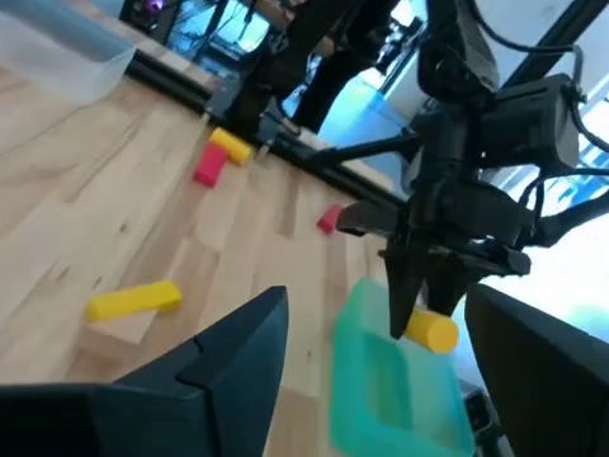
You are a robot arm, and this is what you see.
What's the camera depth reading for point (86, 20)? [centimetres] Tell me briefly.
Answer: Roughly 61.5cm from the viewpoint.
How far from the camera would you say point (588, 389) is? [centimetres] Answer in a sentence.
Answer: It's roughly 5.7cm from the lens.
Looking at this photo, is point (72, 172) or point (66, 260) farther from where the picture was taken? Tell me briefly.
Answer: Probably point (72, 172).
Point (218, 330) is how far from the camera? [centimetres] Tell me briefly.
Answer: Around 8.0cm.
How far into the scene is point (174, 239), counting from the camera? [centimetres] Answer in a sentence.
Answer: Its depth is about 46.5cm.
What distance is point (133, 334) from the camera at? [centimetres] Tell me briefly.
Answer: Close to 32.6cm.
